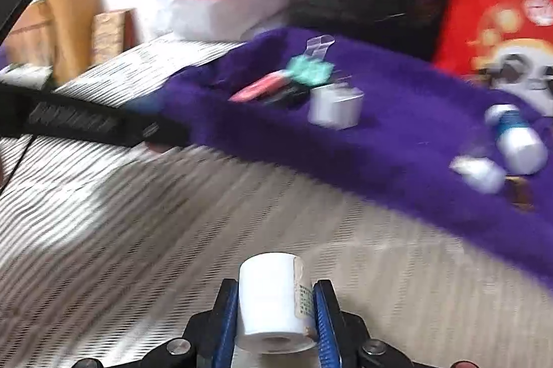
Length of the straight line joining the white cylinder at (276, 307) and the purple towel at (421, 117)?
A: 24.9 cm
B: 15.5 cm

A

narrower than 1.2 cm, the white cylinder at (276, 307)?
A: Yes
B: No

B

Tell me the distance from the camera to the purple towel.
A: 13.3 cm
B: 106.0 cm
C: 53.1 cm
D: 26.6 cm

D

